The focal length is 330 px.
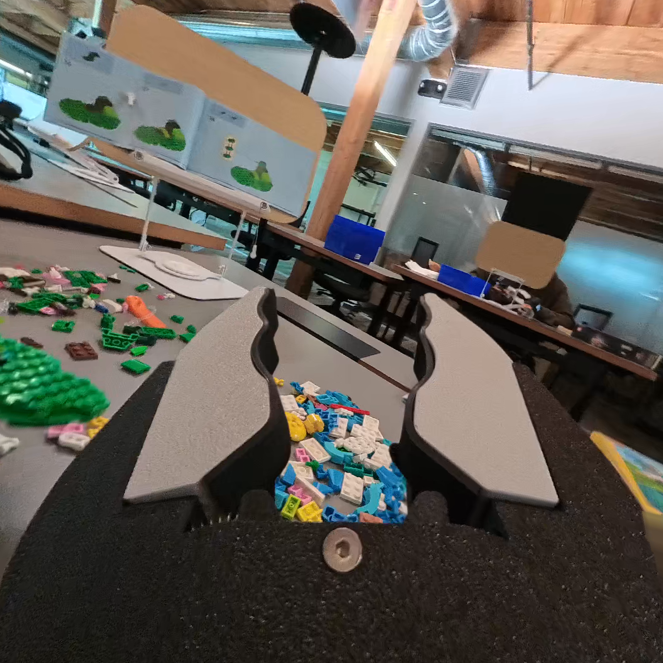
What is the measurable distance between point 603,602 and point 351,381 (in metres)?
0.396

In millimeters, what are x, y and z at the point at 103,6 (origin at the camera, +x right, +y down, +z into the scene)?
(-3224, -4639, 4755)

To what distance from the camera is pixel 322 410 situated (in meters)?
0.326

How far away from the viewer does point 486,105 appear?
3.422m

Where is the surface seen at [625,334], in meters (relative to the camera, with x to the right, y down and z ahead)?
(2.769, 0.027, 3.007)

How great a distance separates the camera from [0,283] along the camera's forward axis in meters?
0.349

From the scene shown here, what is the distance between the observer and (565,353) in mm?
1441

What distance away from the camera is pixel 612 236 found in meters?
3.014

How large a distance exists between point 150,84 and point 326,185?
2678 mm

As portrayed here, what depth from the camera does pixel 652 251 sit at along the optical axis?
286.6cm

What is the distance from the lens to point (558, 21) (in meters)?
2.962

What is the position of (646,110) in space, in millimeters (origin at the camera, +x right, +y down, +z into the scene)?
(2801, -1958, 2762)

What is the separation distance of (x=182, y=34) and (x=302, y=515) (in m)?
0.683

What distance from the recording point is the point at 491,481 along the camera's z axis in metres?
0.062

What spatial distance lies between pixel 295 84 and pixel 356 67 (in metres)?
0.870

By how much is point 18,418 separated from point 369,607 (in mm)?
152

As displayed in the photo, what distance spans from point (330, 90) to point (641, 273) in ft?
13.357

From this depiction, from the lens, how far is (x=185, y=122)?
52.0 cm
